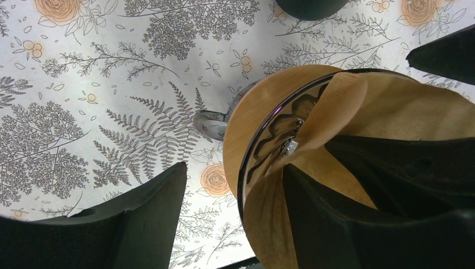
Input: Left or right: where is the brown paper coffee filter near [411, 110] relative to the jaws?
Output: right
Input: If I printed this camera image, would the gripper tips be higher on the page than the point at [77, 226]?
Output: yes
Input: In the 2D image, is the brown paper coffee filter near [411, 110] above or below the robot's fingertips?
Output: above
